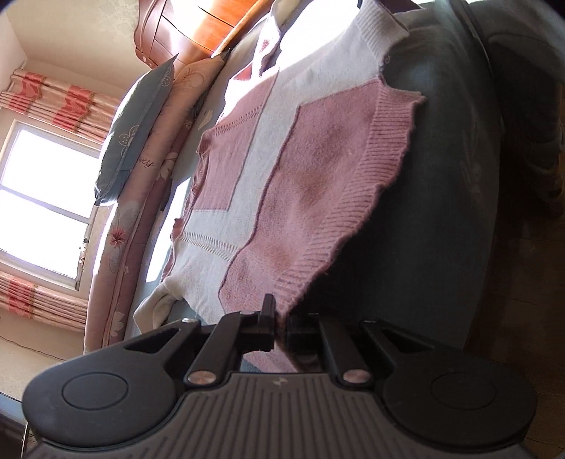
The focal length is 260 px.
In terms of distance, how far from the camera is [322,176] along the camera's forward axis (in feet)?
0.731

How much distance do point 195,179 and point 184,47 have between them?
1.114 m

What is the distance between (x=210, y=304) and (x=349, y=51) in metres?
0.355

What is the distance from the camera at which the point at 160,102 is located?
0.939 meters

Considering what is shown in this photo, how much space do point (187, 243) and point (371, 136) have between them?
1.353 feet

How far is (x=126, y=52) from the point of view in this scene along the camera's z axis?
137.6 centimetres

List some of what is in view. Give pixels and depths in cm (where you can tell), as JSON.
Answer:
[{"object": "bright window", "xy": [46, 201]}, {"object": "floral quilt roll", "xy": [141, 212], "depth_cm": 98.2}, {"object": "grey-blue pillow", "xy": [134, 131], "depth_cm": 88.7}, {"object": "bed sheet", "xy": [423, 212], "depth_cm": 14.4}]

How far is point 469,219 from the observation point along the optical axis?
0.123m

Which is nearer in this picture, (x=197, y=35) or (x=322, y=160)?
(x=322, y=160)

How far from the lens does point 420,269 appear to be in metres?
0.137

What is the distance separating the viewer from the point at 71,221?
6.785 feet

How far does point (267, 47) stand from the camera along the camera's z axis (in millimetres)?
502

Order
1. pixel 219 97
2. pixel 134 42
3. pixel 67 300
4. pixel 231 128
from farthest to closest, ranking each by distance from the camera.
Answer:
pixel 67 300 > pixel 134 42 > pixel 219 97 > pixel 231 128

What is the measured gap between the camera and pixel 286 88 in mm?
343

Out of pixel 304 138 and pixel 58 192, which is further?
pixel 58 192

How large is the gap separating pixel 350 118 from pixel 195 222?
1.196 ft

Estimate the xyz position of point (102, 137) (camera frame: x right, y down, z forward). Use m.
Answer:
(-1.640, -0.929, 1.895)

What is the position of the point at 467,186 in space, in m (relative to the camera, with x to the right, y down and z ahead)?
(0.112, -0.031, 0.127)
